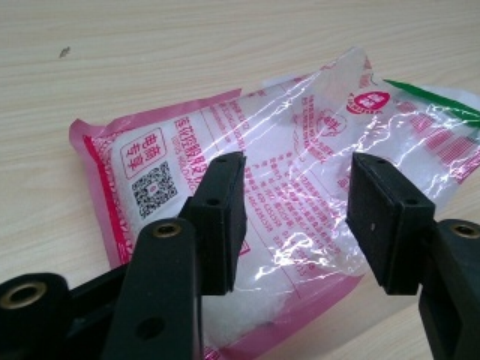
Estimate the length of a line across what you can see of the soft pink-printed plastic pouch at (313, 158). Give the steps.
Actual size ≈ 11.0 cm
Opposite edges: (292, 78), (348, 291)
Size in pixels = √((348 − 292)² + (291 − 78)²) = 220 px
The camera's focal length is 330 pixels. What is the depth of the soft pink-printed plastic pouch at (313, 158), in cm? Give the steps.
Distance from the camera = focal length × actual size / size in pixels = 330 × 11.0 / 220 = 16.5 cm
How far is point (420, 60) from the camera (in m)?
0.337
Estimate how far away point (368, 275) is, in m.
0.175
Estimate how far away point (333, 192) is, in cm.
16.4
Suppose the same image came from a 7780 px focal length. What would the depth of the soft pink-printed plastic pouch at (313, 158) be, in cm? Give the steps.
Distance from the camera = focal length × actual size / size in pixels = 7780 × 11.0 / 220 = 389.0 cm
